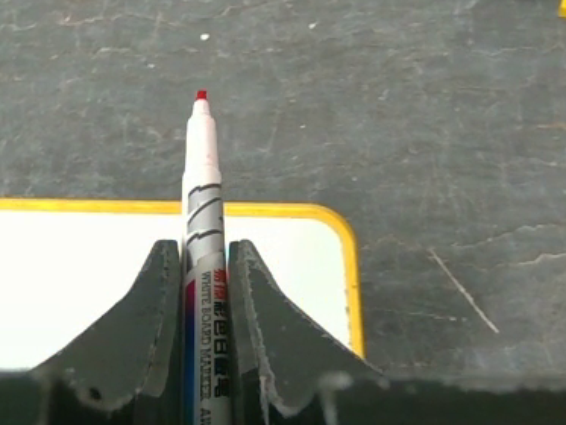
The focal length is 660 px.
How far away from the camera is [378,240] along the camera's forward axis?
47.7cm

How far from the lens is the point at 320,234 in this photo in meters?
0.311

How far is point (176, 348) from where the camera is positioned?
0.279 feet

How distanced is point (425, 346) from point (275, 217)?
0.608 ft

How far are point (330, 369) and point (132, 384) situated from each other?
24 millimetres

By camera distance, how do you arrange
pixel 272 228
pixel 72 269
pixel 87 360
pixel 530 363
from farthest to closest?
pixel 530 363, pixel 72 269, pixel 272 228, pixel 87 360

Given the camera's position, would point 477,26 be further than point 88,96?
No

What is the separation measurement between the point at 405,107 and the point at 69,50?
0.329m

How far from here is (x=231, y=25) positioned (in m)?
0.579

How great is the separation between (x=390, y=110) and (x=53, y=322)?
0.292m

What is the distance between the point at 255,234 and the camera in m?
0.319

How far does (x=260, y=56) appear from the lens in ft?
1.833

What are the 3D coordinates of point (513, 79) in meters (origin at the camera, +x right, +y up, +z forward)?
(0.168, 0.099, 0.498)

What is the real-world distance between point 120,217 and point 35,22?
39.5cm

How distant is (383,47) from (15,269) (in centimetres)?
33.0

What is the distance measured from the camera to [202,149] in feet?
0.539

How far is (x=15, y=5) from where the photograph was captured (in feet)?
2.155

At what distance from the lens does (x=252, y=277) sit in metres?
0.115

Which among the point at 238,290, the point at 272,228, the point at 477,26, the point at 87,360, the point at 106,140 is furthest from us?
the point at 106,140

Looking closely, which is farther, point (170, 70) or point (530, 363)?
point (170, 70)

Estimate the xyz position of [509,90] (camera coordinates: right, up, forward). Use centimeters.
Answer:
(16.4, 9.0, 49.6)

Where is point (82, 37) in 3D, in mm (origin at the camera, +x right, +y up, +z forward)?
(-197, 172, 617)
